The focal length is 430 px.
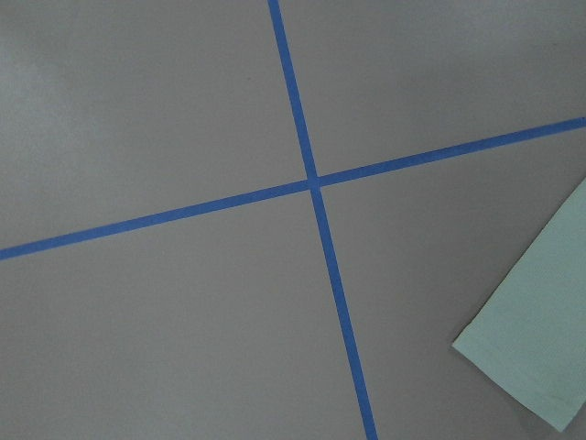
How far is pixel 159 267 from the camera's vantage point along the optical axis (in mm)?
405

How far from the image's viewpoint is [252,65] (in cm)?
41.6

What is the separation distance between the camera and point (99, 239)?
0.408 meters

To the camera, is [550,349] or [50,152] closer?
[550,349]

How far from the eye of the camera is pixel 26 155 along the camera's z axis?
1.363ft

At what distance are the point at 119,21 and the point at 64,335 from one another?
311mm

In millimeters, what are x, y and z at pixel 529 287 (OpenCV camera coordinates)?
(219, 60, 393)

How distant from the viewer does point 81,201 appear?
16.18 inches

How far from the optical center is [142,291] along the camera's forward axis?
403 millimetres

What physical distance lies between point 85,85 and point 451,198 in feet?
1.221

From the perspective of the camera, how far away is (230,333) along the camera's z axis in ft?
1.308

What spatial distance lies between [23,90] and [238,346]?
32.9 cm

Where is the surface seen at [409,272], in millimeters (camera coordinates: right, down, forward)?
(109, 47, 398)

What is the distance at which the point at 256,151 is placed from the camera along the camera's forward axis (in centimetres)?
41.0

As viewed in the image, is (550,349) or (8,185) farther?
(8,185)

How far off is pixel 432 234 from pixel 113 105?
332mm

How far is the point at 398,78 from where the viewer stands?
1.350 ft

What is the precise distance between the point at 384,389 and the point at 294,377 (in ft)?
0.273

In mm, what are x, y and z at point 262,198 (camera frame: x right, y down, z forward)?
(-30, -23, 407)

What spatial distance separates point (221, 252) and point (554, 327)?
31.6 cm
